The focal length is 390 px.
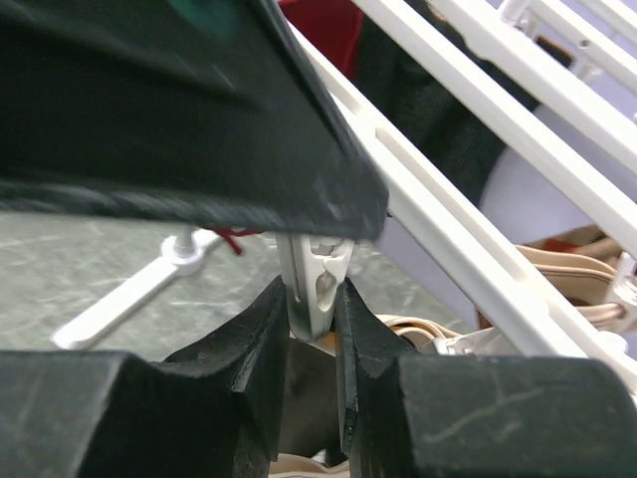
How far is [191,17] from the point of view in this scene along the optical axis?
0.211 ft

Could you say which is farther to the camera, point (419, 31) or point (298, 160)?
point (419, 31)

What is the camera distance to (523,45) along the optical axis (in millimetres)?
221

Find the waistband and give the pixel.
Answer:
(422,327)

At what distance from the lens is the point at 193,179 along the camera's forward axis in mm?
65

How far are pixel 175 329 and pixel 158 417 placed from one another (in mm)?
513

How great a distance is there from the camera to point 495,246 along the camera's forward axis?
0.424 feet

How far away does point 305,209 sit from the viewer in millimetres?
78

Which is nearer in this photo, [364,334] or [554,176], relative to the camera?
[364,334]

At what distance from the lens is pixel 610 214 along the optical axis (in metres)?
0.179

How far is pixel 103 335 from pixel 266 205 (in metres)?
0.483

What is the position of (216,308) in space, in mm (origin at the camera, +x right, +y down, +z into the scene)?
(-152, 98, 539)

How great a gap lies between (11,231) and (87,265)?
11.1 cm

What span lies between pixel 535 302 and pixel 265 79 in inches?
4.43

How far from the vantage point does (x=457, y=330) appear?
646 mm

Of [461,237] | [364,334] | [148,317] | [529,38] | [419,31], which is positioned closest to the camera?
[364,334]

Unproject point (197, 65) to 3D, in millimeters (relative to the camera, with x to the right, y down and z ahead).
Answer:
(-21, -28, 63)

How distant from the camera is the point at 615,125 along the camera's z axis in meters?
0.216
